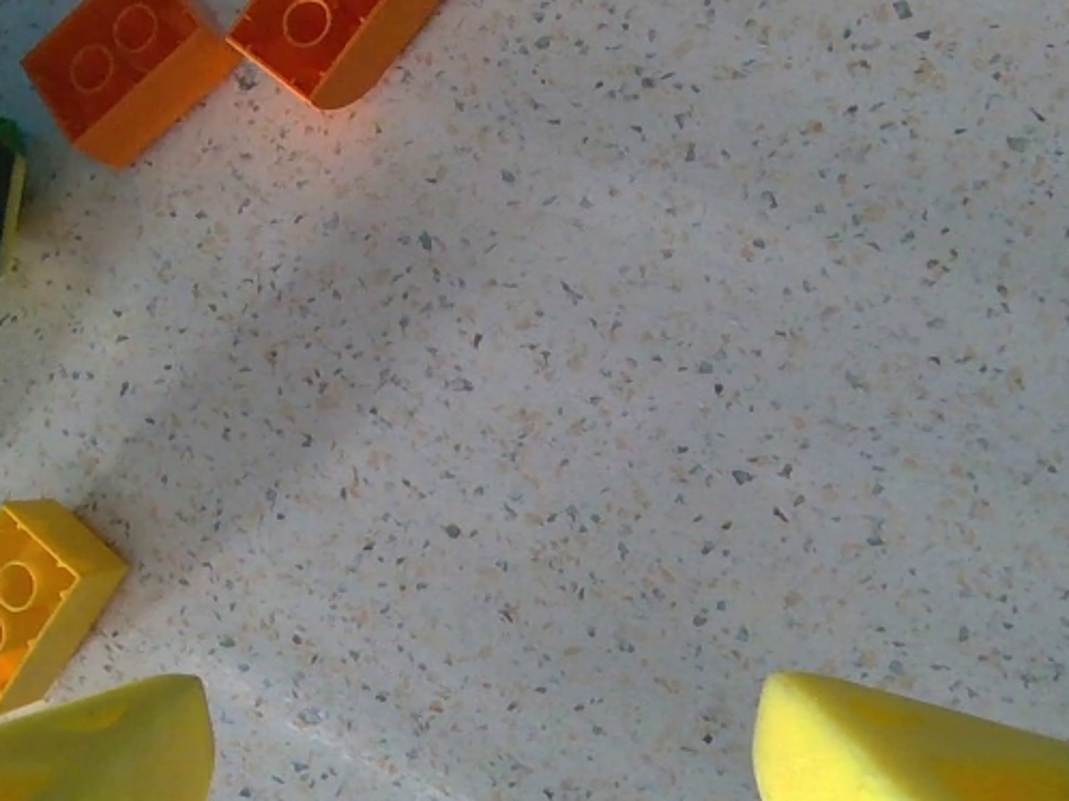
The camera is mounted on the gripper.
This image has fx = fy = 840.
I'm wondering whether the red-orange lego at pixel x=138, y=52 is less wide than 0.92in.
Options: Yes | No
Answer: No
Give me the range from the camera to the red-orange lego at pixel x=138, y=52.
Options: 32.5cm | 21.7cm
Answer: 21.7cm
